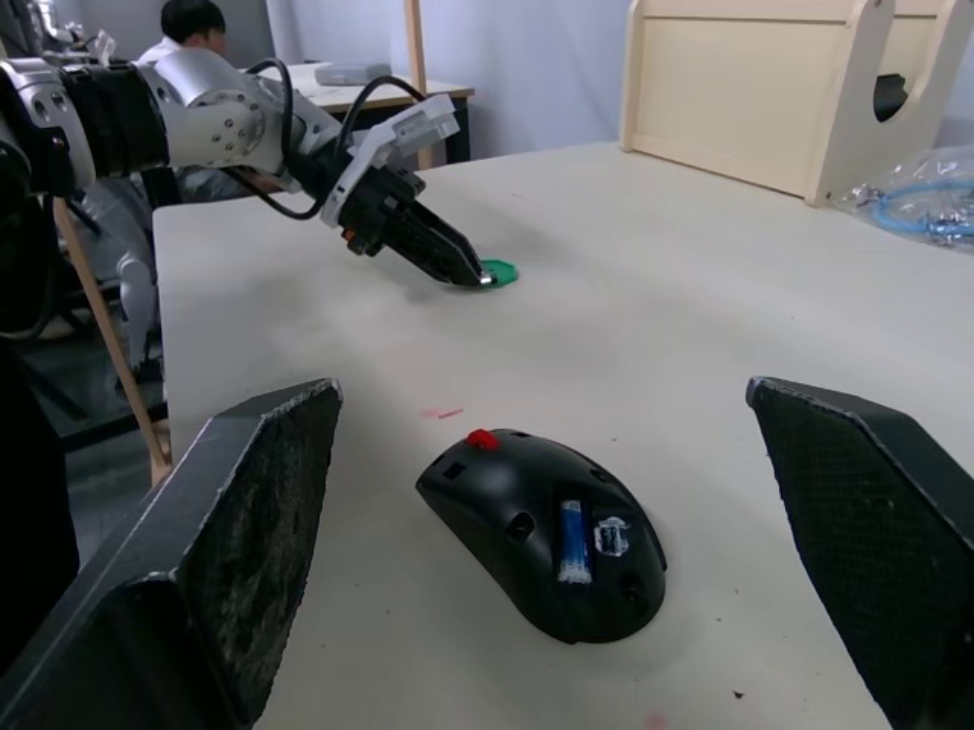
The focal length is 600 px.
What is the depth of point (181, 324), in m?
0.399
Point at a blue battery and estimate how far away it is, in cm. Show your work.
Position in the image: (576, 566)
Opposite edges: (575, 501), (575, 583)
Size in the image = 583 - 501 = 82 px
Real size ≈ 2.9 cm
Distance = focal length * real size / size in the image = 600 * 2.9 / 82 = 21.2 cm
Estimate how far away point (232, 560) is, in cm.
6.3
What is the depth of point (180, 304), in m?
0.427
